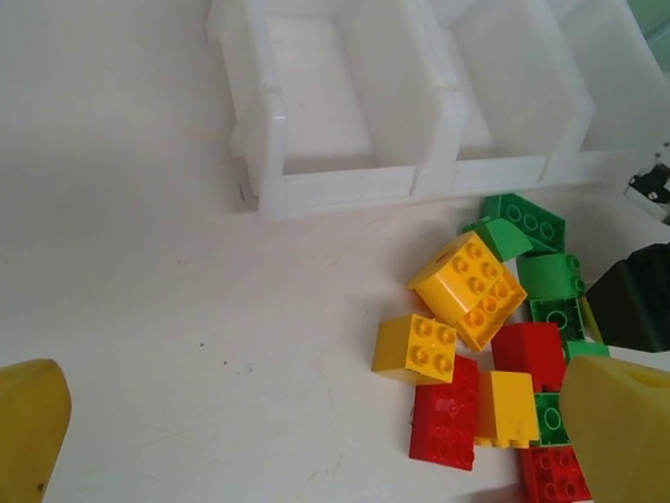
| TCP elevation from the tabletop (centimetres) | 19.1 |
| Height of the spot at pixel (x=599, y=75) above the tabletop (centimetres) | 3.0 |
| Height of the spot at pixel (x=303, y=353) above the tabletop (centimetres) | 0.0 |
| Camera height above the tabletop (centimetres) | 28.3 |
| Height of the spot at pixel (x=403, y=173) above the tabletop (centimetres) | 4.1 |
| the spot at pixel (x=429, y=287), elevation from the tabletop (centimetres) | 2.9 |
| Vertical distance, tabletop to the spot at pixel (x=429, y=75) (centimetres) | 7.5 |
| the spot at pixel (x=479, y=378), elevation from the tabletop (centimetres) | 2.2 |
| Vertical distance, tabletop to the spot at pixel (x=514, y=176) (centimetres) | 3.5 |
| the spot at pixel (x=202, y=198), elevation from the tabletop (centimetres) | 0.0 |
